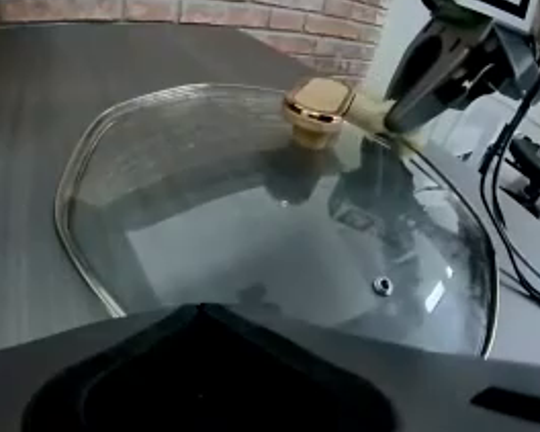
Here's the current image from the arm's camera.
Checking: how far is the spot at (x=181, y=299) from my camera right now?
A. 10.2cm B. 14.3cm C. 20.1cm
B. 14.3cm
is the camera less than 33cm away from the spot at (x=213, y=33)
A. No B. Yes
A. No
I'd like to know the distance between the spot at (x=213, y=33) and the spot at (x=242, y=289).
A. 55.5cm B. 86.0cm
A. 55.5cm
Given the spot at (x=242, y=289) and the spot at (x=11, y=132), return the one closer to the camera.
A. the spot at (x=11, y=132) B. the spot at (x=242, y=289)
B. the spot at (x=242, y=289)
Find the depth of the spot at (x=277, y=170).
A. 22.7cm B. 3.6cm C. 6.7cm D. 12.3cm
A. 22.7cm
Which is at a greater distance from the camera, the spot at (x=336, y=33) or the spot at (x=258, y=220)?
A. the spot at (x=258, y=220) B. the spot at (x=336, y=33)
B. the spot at (x=336, y=33)
